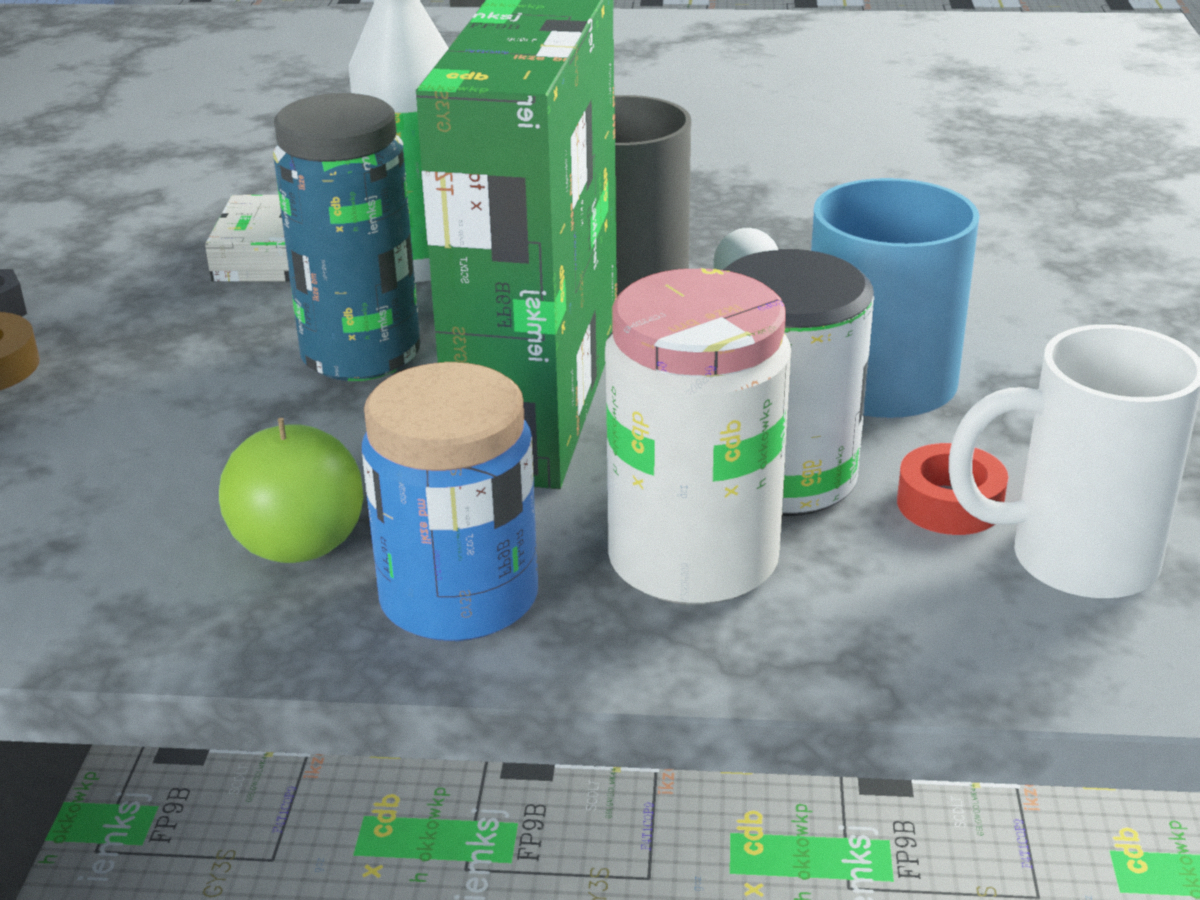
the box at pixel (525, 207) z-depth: 0.705 m
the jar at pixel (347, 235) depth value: 0.824 m
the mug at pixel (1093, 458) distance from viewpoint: 0.672 m
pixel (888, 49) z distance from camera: 1.324 m
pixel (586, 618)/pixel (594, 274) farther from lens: pixel (594, 274)
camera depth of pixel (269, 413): 0.851 m
